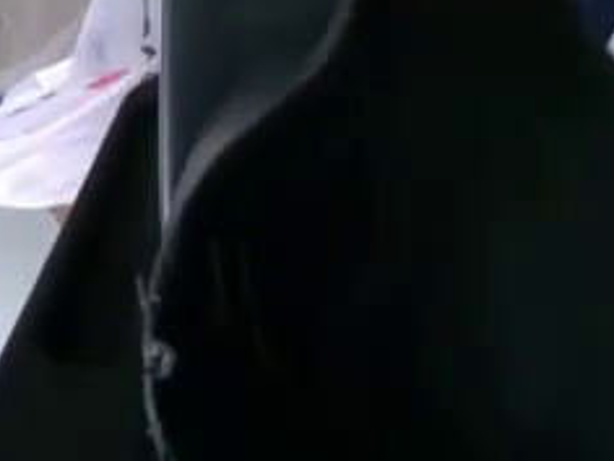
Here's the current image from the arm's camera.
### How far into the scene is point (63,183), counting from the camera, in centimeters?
About 31.1 cm

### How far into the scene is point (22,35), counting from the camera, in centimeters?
About 34.8 cm

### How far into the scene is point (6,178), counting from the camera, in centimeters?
About 31.6 cm

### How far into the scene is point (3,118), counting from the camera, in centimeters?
About 25.5 cm

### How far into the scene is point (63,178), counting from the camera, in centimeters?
About 31.0 cm

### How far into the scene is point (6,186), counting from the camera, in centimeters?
About 32.2 cm

